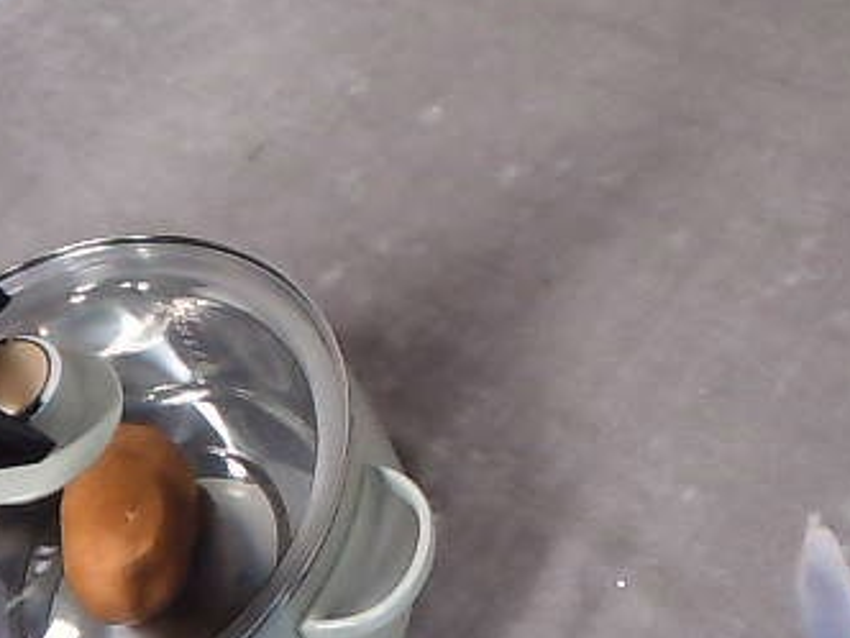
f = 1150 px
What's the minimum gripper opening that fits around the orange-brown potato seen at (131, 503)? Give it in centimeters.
5.5cm
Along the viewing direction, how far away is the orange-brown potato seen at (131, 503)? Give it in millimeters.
484mm
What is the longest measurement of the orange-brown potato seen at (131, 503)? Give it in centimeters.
8.5cm
